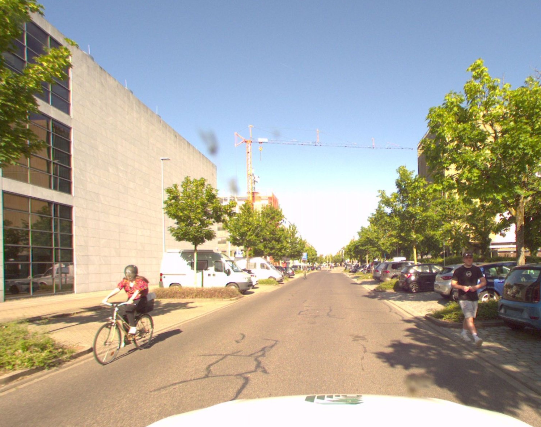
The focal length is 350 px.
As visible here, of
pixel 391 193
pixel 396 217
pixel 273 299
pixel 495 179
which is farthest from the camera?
pixel 391 193

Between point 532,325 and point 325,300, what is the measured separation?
371 inches

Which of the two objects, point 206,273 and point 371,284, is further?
point 371,284

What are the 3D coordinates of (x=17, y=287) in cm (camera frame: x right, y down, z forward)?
(-1764, 546, 2789)

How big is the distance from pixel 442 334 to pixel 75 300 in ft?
58.4

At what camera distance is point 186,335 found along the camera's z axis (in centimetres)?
841

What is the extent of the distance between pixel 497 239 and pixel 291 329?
69.9 metres

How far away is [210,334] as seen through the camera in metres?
8.25

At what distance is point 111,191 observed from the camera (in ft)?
92.0

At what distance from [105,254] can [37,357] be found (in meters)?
21.8

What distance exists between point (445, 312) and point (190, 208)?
14.6 m

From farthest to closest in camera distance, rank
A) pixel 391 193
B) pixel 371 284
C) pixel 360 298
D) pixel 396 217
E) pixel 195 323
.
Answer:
pixel 371 284 → pixel 391 193 → pixel 396 217 → pixel 360 298 → pixel 195 323

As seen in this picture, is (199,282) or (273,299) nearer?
(273,299)

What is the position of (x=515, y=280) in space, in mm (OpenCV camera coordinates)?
(5016, 1320, 6367)

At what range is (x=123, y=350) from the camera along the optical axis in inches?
257

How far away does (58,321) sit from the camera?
1164 centimetres

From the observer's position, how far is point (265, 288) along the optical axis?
26.1 m

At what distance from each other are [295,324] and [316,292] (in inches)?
413

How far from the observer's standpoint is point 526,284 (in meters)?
6.03

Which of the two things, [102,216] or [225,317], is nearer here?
[225,317]

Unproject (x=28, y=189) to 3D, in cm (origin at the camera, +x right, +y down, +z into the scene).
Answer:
(-1230, -103, 2101)

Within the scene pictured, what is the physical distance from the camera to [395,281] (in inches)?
751

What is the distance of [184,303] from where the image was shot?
53.6ft
